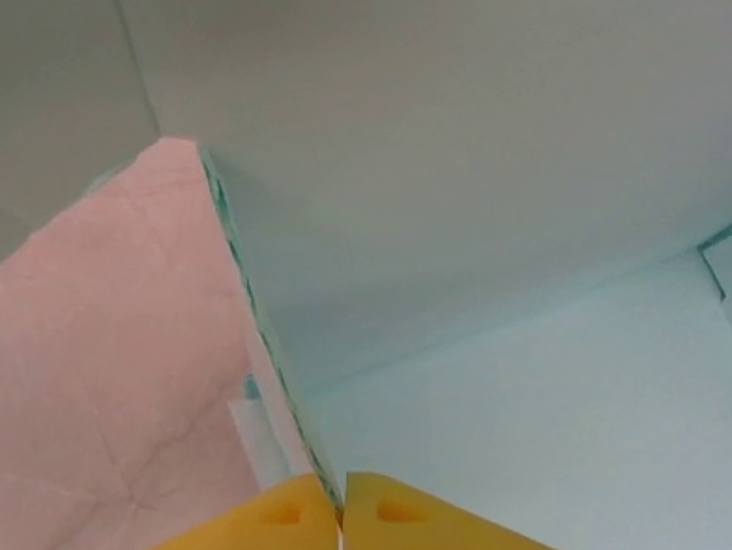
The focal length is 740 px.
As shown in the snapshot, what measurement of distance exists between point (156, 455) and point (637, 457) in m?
0.14

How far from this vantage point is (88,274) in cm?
24.5

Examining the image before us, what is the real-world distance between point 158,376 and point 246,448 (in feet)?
0.12

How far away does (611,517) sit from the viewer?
0.21 metres

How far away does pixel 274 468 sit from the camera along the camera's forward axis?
0.722ft

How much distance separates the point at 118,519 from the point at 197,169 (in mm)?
120

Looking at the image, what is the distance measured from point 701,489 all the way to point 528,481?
0.05 metres

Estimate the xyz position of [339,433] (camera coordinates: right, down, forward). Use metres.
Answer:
(-0.008, 0.046, 0.216)

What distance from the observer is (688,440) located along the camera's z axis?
0.22 metres

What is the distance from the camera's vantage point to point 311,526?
0.08 m

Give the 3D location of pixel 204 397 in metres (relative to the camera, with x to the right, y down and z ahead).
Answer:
(-0.050, 0.038, 0.229)

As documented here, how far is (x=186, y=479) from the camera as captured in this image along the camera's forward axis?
21.9cm

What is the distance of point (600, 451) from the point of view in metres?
0.22

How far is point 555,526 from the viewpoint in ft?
0.69

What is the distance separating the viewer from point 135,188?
259 millimetres

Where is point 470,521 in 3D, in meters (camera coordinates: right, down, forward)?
(0.011, 0.026, 0.079)
